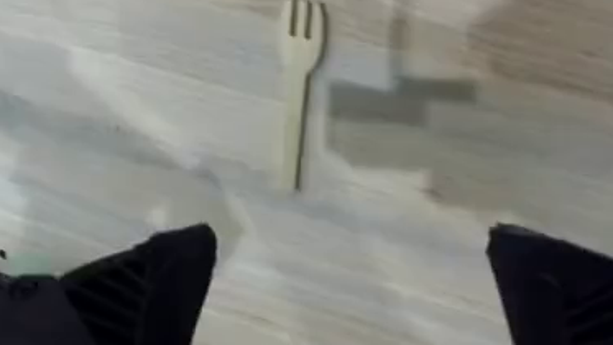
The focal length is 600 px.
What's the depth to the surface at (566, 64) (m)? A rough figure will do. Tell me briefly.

Approximately 0.30 m.

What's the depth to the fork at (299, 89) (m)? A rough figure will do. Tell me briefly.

Approximately 0.34 m.

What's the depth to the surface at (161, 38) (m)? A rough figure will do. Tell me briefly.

Approximately 0.36 m.

